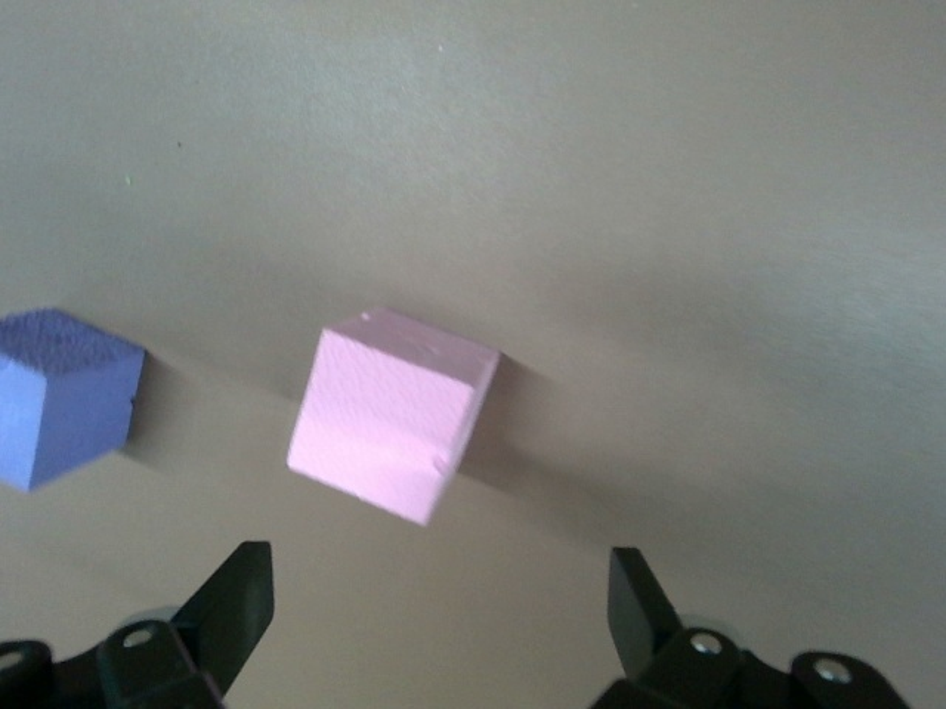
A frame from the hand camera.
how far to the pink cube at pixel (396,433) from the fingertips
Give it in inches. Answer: 2.5
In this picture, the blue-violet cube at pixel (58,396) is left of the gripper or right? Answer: left
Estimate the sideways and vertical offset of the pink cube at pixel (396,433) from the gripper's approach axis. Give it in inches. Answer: 0.8 left, then 1.2 up
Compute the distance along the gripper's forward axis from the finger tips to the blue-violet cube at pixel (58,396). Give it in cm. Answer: 9.3
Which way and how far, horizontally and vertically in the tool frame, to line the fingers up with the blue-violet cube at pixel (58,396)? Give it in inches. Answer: 7.0 left, then 1.5 up
